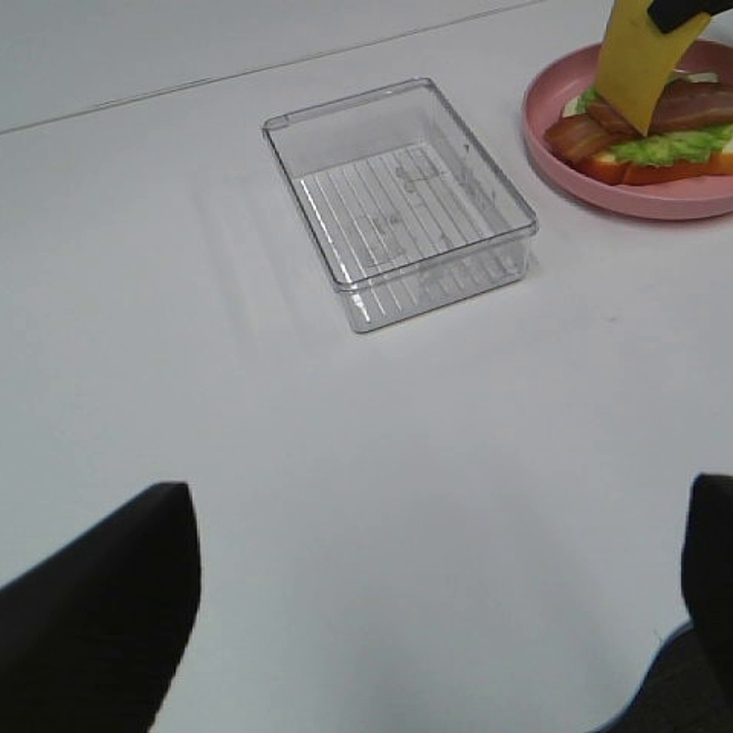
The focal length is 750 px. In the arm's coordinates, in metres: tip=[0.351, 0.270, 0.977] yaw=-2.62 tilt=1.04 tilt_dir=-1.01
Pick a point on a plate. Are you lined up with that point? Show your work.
Plate: at (704, 197)
Spot straight below the gripper: below the image
Error right in the image ~ 0.167 m
Error up in the image ~ 0.333 m
Image right, in the arm's axes = (cos(yaw), sin(yaw)) = (cos(-2.62), sin(-2.62)) = (-0.867, -0.498)
Image up, in the arm's axes = (-sin(yaw), cos(yaw)) = (0.498, -0.867)
Move = error right * image right + error up * image up = 0.167 * (-0.867, -0.498) + 0.333 * (0.498, -0.867) = (0.021, -0.372) m
New position = tip + move = (0.351, 0.270) + (0.021, -0.372) = (0.372, -0.102) m
Distance to move = sqrt(0.021**2 + (-0.372)**2) = 0.373 m
Lined up (within 0.02 m)? 0.373 >= 0.02, so no
